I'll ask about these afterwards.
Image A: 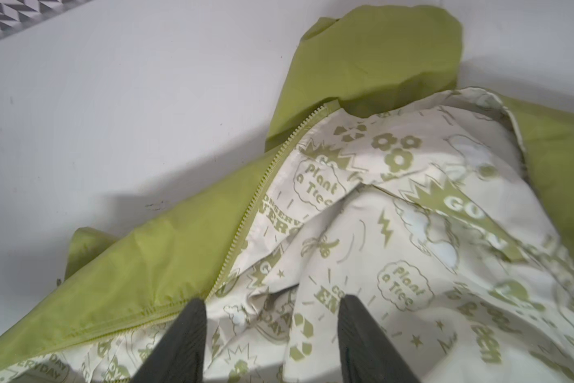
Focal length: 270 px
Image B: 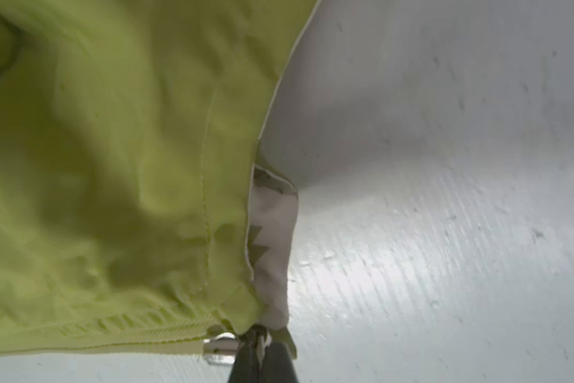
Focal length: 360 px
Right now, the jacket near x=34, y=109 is 0.101 m from the gripper tips.
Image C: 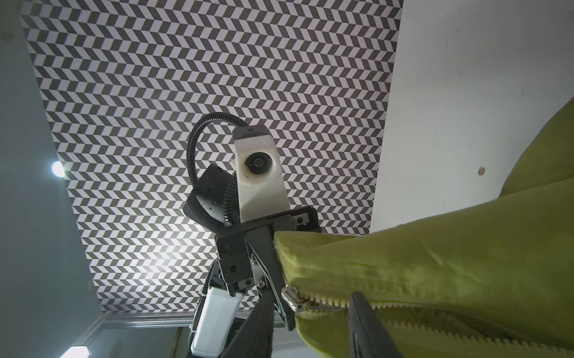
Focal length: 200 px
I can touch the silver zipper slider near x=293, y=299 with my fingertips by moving 0.003 m to the left, 0.030 m down and 0.020 m forward.
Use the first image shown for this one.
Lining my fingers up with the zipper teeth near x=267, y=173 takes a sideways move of 0.014 m to the right.
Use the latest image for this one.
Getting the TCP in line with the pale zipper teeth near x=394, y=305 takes 0.056 m to the right and 0.024 m down.
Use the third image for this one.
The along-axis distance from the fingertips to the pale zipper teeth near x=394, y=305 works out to 0.012 m.
